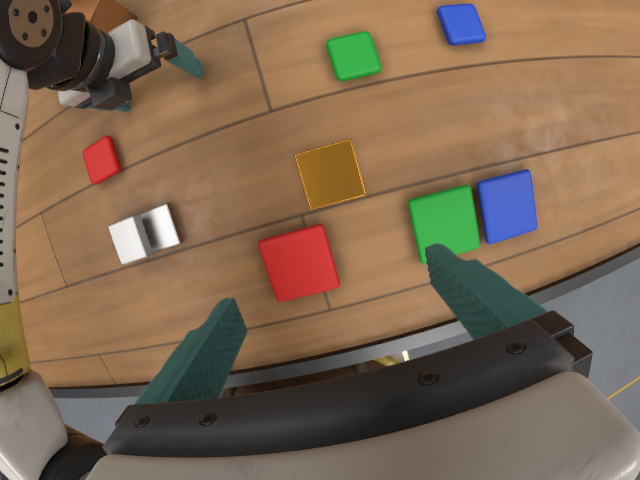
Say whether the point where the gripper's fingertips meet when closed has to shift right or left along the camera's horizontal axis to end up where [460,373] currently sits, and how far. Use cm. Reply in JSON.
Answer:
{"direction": "right", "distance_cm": 2.2}

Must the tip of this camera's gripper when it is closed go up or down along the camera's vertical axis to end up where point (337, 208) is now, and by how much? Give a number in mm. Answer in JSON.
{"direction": "up", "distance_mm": 70}

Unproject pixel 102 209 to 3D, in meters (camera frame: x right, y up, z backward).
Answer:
(-0.334, 0.047, -0.430)

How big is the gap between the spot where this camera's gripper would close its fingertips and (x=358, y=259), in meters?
0.26

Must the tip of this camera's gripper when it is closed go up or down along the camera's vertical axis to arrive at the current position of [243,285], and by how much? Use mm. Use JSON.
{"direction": "down", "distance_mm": 34}

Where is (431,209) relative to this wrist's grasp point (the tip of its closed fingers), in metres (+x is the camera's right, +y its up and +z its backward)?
(0.135, 0.068, -0.219)

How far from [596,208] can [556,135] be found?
149 mm

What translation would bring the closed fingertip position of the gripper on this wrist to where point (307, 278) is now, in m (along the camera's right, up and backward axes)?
(-0.023, -0.021, -0.244)

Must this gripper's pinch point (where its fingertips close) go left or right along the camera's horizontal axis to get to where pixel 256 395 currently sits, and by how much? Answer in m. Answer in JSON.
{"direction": "left", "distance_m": 0.022}

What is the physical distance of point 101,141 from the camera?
0.39 metres

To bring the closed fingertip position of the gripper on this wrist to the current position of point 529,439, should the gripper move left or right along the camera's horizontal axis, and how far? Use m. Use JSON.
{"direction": "right", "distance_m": 0.025}

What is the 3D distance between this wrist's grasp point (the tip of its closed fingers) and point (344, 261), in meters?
0.26

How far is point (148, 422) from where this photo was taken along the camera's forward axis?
0.221 feet

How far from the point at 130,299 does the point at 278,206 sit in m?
0.29

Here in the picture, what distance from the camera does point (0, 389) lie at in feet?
0.38

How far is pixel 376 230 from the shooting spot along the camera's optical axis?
429 millimetres

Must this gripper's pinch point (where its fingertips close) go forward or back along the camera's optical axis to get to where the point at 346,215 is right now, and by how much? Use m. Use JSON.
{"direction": "forward", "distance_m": 0.242}

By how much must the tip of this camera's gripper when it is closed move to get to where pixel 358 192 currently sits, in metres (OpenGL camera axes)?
(0.042, 0.090, -0.230)

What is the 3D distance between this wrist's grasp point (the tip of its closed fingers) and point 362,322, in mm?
297

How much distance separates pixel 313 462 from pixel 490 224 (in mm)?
430
